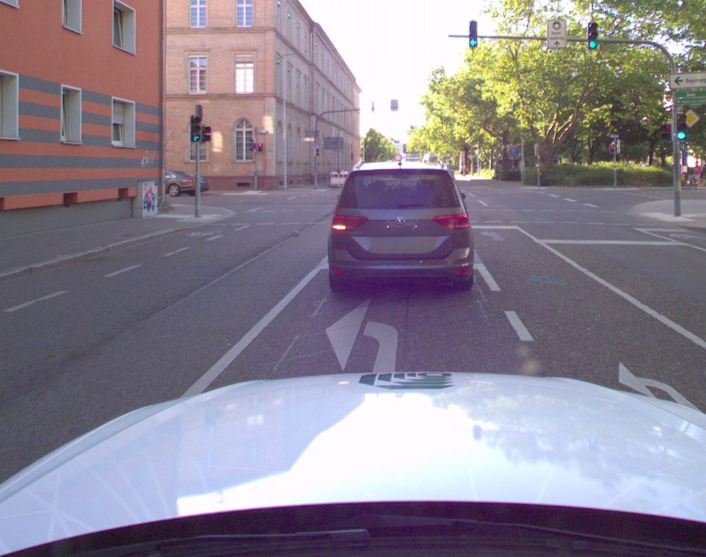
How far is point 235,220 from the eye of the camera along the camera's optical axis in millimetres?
17261

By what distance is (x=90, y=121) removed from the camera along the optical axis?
14.6 m

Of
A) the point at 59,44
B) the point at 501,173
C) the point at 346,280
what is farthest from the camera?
the point at 501,173

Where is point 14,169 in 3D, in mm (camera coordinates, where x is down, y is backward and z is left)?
(-2318, -12201, 7045)

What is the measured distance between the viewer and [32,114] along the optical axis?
1242 centimetres

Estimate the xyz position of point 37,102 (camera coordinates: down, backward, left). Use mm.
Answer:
(-3893, -12634, 6995)

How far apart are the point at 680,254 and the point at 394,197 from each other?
6.35 meters

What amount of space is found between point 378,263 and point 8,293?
4.83m

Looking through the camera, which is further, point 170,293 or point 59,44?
point 59,44

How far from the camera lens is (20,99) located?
1208cm

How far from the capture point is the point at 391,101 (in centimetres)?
3727

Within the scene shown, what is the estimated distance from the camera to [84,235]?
12890 millimetres

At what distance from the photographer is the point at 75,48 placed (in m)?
13.7

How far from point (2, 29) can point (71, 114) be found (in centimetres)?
302

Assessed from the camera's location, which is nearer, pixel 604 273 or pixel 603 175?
pixel 604 273

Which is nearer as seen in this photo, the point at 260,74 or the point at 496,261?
the point at 496,261

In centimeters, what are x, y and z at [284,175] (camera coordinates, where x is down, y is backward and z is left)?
(-690, -3807, 457)

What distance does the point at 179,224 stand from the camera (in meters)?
16.0

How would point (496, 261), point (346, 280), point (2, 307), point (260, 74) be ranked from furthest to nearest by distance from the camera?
point (260, 74) > point (496, 261) > point (2, 307) > point (346, 280)

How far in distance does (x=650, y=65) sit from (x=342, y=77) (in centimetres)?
3820

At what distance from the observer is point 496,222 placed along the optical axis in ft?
49.3

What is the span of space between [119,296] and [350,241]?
10.0 ft

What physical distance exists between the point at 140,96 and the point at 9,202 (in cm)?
629
